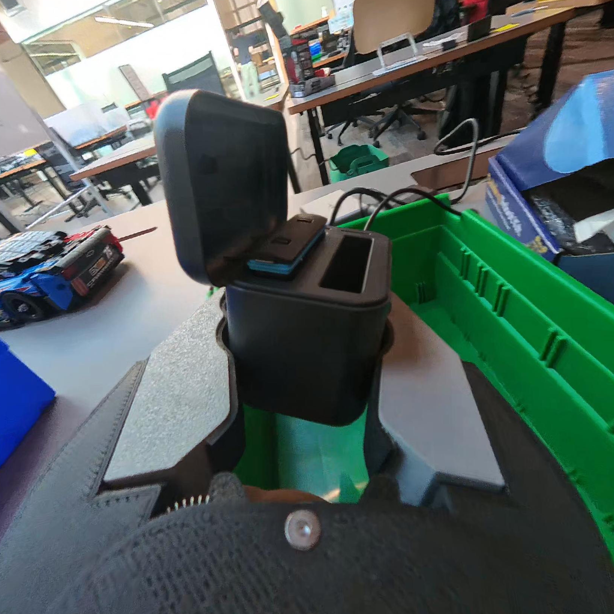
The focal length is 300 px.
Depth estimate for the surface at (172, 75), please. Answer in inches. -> The surface at (172, 75) appears at a camera distance of 86.9 in.
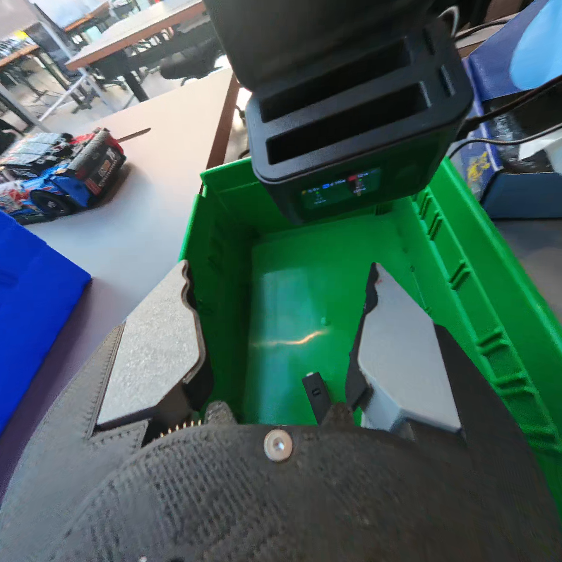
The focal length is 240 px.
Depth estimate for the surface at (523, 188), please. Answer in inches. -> The surface at (523, 188) appears at a camera distance of 8.1 in.
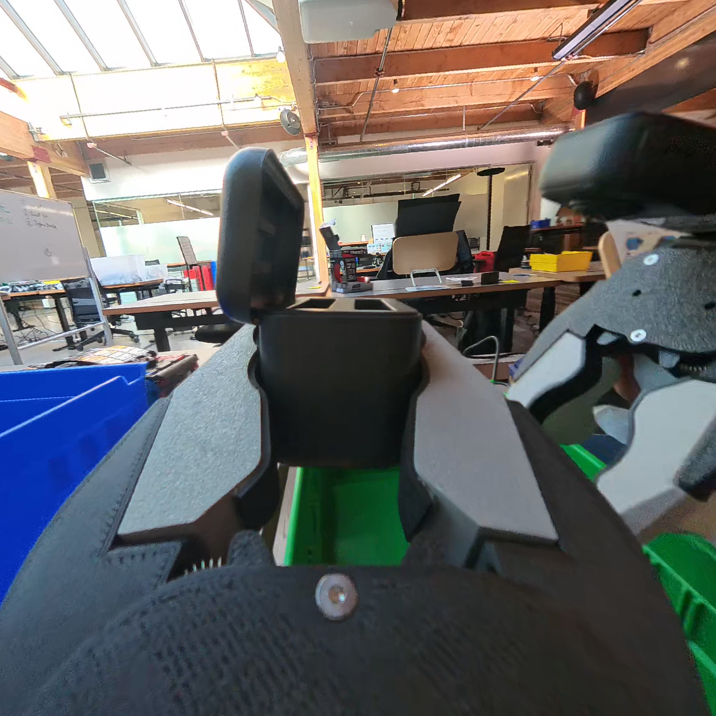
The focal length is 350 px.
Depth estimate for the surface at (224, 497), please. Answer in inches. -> The surface at (224, 497) appears at a camera distance of 2.6 in.
